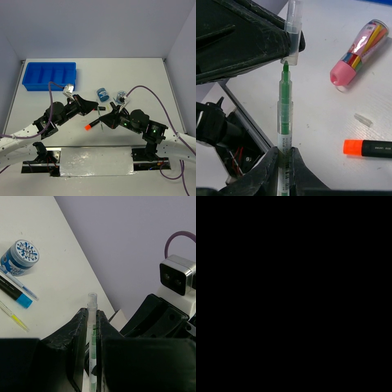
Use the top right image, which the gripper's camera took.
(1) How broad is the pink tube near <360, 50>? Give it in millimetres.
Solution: 38 millimetres.
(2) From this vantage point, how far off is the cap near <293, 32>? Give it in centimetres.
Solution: 11.4 centimetres.
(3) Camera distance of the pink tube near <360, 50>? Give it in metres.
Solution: 0.378 metres.
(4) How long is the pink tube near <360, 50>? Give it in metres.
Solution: 0.136 metres.
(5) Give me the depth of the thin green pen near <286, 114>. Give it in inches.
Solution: 5.2 inches.
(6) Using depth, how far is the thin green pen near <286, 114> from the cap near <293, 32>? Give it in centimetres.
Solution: 4.8 centimetres.
